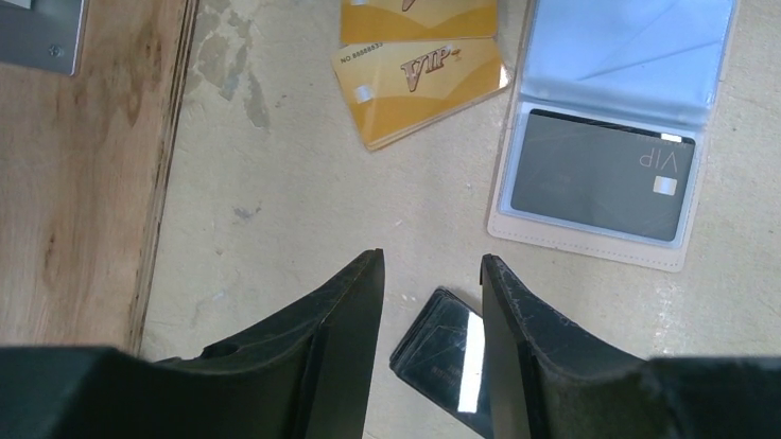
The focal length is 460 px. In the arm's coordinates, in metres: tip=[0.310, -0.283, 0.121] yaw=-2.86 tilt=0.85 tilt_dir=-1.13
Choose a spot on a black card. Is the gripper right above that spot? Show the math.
Black card: pixel (603, 171)
Where the gripper would land: (473, 230)
Error right in the picture ≈ 0.069 m
Error up in the picture ≈ 0.033 m
Picture right, in the arm's axes = (cos(yaw), sin(yaw)) = (cos(-2.86), sin(-2.86)) = (-0.961, -0.278)
Picture up, in the arm's axes = (-sin(yaw), cos(yaw)) = (0.278, -0.961)
Move = error right * picture right + error up * picture up = 0.069 * (-0.961, -0.278) + 0.033 * (0.278, -0.961) = (-0.057, -0.051) m
Goal = tip + move = (0.310, -0.283) + (-0.057, -0.051) = (0.253, -0.334) m
Distance to move = sqrt((-0.057)^2 + (-0.051)^2) = 0.076 m
Lined up (within 0.02 m)? 0.076 >= 0.02, so no
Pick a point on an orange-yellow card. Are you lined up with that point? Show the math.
Orange-yellow card: pixel (391, 12)
Where the gripper would land: (473, 230)
Error right in the picture ≈ -0.045 m
Error up in the picture ≈ 0.120 m
Picture right, in the arm's axes = (cos(yaw), sin(yaw)) = (cos(-2.86), sin(-2.86)) = (-0.961, -0.278)
Picture up, in the arm's axes = (-sin(yaw), cos(yaw)) = (0.278, -0.961)
Move = error right * picture right + error up * picture up = -0.045 * (-0.961, -0.278) + 0.120 * (0.278, -0.961) = (0.077, -0.103) m
Goal = tip + move = (0.310, -0.283) + (0.077, -0.103) = (0.387, -0.386) m
Distance to move = sqrt(0.077^2 + (-0.103)^2) = 0.129 m
Lined up (within 0.02 m)? 0.129 >= 0.02, so no
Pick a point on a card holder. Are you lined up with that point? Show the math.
Card holder: pixel (628, 30)
Where the gripper would land: (473, 230)
Error right in the picture ≈ 0.081 m
Error up in the picture ≈ 0.106 m
Picture right, in the arm's axes = (cos(yaw), sin(yaw)) = (cos(-2.86), sin(-2.86)) = (-0.961, -0.278)
Picture up, in the arm's axes = (-sin(yaw), cos(yaw)) = (0.278, -0.961)
Move = error right * picture right + error up * picture up = 0.081 * (-0.961, -0.278) + 0.106 * (0.278, -0.961) = (-0.048, -0.124) m
Goal = tip + move = (0.310, -0.283) + (-0.048, -0.124) = (0.262, -0.407) m
Distance to move = sqrt((-0.048)^2 + (-0.124)^2) = 0.133 m
Lined up (within 0.02 m)? 0.133 >= 0.02, so no
